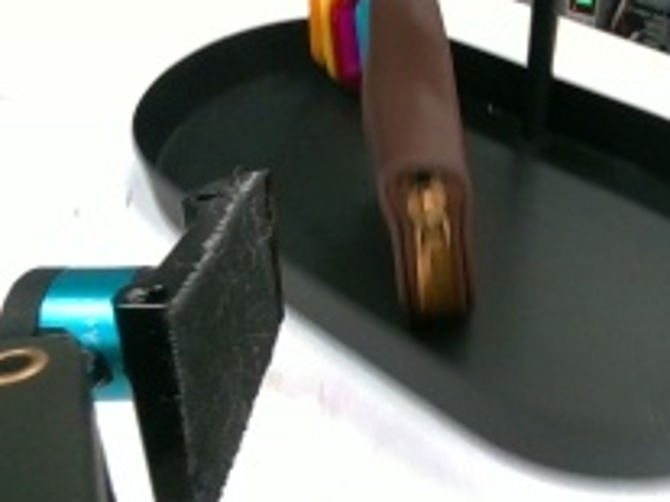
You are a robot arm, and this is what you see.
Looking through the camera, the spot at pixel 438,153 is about 0.184 m away.
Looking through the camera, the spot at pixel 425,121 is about 0.192 m away.
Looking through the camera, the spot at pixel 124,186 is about 0.329 m away.
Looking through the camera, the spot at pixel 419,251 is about 0.196 m away.
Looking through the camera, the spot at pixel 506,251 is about 0.270 m away.
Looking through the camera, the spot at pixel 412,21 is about 0.226 m away.
